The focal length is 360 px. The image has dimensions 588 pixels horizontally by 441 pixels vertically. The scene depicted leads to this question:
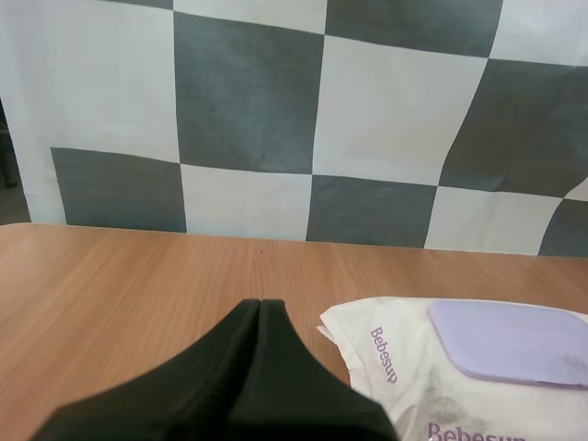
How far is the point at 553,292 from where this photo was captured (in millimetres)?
392

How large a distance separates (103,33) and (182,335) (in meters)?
0.300

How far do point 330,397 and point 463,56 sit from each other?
35.7cm

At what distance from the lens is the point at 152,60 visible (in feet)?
1.188

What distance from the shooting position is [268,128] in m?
0.397

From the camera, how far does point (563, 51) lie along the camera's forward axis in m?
0.319

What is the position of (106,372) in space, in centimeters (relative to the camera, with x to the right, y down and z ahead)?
(-13.9, 11.3, 26.8)

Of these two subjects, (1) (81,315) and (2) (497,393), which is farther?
(1) (81,315)

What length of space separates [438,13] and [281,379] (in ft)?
1.150

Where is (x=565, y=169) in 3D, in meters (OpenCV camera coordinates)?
(0.304, -0.058, 0.393)

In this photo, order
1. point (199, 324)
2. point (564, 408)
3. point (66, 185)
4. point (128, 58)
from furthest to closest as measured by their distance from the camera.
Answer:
point (66, 185) → point (128, 58) → point (199, 324) → point (564, 408)

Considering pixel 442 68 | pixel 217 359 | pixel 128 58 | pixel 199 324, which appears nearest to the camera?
pixel 217 359

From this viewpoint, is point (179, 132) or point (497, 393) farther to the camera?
point (179, 132)

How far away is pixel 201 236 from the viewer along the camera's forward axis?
1.463 ft

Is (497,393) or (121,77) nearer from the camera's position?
(497,393)

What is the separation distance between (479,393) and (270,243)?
293mm

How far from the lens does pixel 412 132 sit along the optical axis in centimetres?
38.7

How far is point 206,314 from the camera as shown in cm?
32.9

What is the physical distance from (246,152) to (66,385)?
0.881 ft

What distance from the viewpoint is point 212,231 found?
1.498 ft

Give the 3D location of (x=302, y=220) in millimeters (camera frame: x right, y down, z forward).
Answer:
(10, 1, 445)

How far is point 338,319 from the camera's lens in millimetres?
270

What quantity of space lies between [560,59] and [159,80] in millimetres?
386
